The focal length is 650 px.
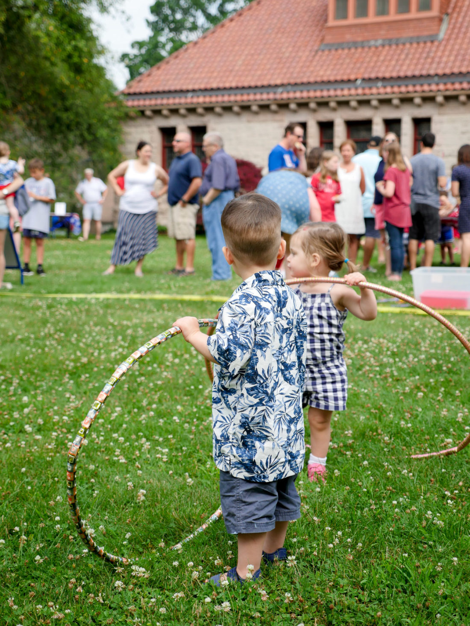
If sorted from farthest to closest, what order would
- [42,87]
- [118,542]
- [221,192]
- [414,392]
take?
[42,87]
[221,192]
[414,392]
[118,542]

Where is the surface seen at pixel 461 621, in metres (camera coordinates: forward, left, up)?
(2.53, -0.88, -1.20)

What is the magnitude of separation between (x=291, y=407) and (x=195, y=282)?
8189mm

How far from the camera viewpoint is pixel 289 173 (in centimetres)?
859

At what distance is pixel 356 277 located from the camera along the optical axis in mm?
3270

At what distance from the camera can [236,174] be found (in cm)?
1113

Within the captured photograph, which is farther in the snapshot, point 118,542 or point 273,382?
point 118,542

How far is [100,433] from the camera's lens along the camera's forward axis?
4.38 meters

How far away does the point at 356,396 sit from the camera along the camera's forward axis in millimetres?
5039

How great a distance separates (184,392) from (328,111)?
2116 cm

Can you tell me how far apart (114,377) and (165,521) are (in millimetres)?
1177

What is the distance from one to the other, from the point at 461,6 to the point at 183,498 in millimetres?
25976

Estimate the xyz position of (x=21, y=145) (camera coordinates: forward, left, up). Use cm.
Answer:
(2562, 839, 657)

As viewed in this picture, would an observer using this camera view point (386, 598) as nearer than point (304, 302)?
Yes

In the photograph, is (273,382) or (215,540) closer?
(273,382)

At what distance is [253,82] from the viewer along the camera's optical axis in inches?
991

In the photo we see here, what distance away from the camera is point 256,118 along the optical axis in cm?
2547

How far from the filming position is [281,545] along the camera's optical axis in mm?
2963

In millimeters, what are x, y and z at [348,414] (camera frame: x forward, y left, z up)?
(4645, -804, -720)

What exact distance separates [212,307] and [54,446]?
14.4 ft

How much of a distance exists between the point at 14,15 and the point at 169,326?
17.9 m

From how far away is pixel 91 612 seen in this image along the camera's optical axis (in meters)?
2.59

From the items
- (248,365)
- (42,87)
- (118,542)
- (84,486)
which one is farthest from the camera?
(42,87)
